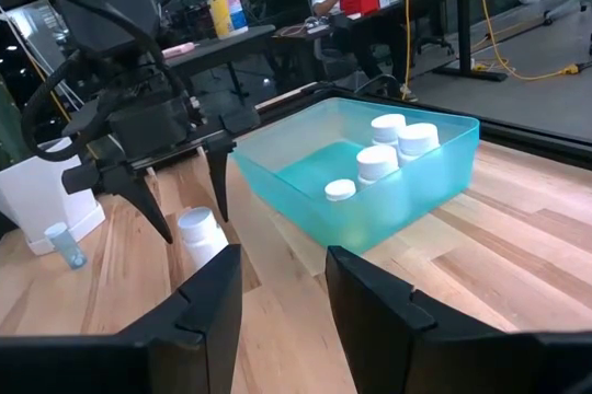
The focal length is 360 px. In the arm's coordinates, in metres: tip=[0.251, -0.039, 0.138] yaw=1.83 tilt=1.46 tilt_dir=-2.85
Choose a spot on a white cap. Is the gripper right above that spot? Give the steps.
White cap: at (418, 138)
Going straight down, the gripper lands: below the picture
Error right in the picture ≈ 0.125 m
Error up in the picture ≈ 0.237 m
Picture right, in the arm's axes = (cos(yaw), sin(yaw)) = (cos(1.83), sin(1.83)) = (-0.256, 0.967)
Picture up, in the arm's axes = (-sin(yaw), cos(yaw)) = (-0.967, -0.256)
Move = error right × picture right + error up × picture up = 0.125 × (-0.256, 0.967) + 0.237 × (-0.967, -0.256) = (-0.261, 0.060) m
Goal = tip + move = (0.251, -0.039) + (-0.261, 0.060) = (-0.010, 0.021) m
Length of the move = √((-0.261)² + 0.060²) = 0.268 m
Lined up (within 0.02 m)? 0.268 ≥ 0.02, so no
